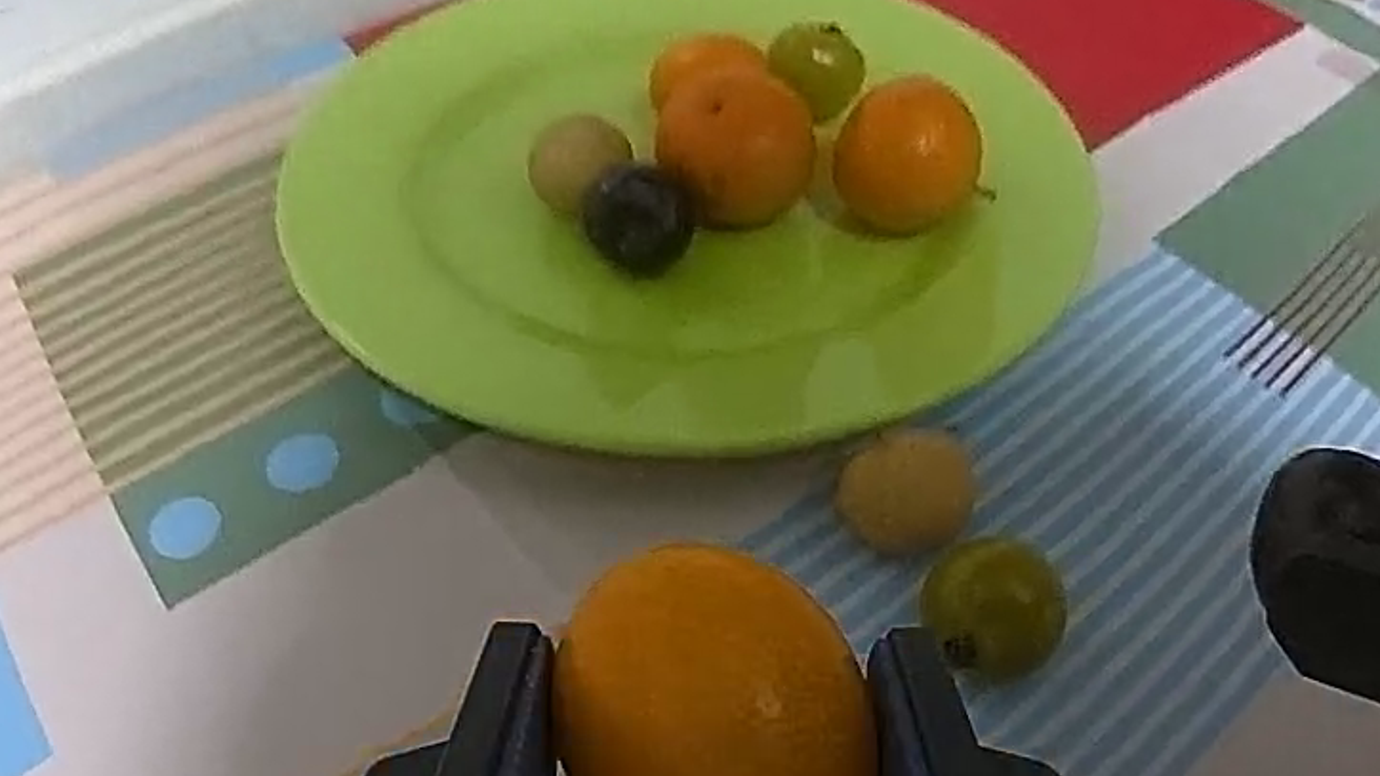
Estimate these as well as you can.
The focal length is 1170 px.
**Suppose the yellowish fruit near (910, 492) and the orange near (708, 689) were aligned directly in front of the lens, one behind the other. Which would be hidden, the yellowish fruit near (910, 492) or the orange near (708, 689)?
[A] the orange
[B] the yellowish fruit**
B

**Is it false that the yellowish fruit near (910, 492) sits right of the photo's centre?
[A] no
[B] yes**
A

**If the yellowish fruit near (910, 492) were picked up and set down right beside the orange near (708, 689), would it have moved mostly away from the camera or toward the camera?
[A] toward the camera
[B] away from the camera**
A

